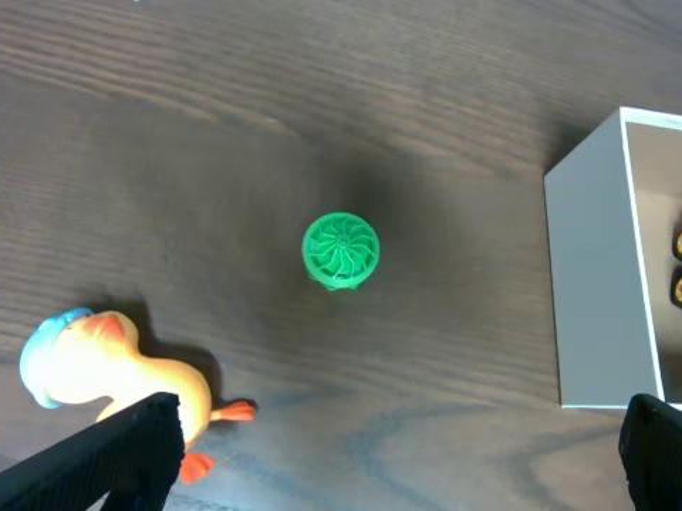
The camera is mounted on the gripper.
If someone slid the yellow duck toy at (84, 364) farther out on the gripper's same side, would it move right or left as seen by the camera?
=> Left
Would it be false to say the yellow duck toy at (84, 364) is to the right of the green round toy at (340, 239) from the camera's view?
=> Yes
